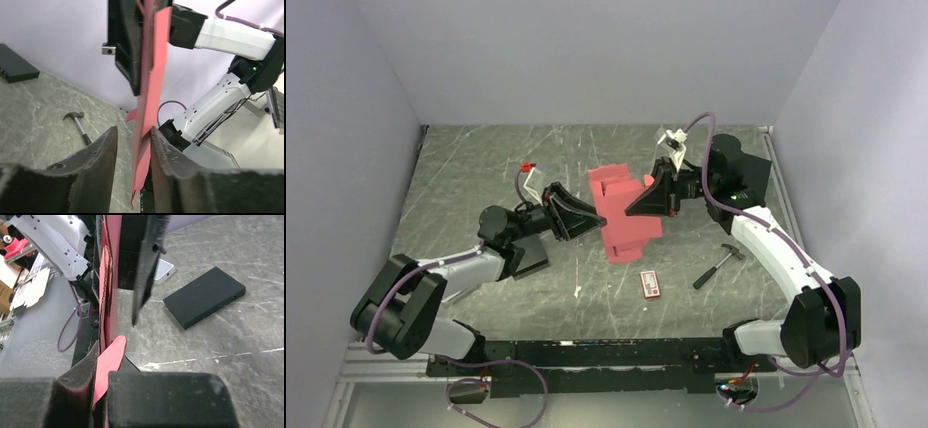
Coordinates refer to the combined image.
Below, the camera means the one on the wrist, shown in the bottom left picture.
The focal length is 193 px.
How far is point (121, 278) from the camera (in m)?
0.243
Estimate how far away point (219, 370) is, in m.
0.375
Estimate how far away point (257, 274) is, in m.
0.451
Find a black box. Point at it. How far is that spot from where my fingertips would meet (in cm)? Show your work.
Where the fingertips would meet: pixel (109, 344), depth ≈ 14.9 cm
Black box: pixel (204, 297), depth ≈ 45.4 cm
Forward = object depth - fingertip depth = 45.4 - 14.9 = 30.5 cm
Right of the fingertips ≈ 21.2 cm
Down from the fingertips ≈ -7.4 cm
Total distance = √(forward² + right² + down²) = √(30.5² + 21.2² + (-7.4)²) = 37.9 cm
